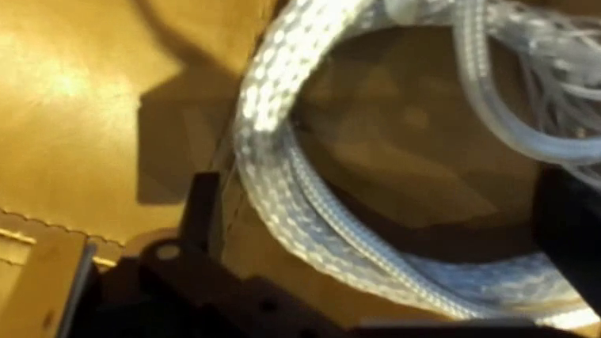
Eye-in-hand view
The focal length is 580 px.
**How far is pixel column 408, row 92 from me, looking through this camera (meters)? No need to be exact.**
Roughly 0.16 m.

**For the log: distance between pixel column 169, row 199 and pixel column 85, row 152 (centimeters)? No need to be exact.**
Roughly 3 cm.

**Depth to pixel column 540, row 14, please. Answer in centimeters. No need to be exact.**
Roughly 15 cm.

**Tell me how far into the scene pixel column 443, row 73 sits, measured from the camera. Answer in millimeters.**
Roughly 155 mm.

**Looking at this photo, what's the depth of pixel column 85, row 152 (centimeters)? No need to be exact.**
Roughly 16 cm.

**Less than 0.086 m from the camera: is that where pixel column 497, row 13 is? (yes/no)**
No.

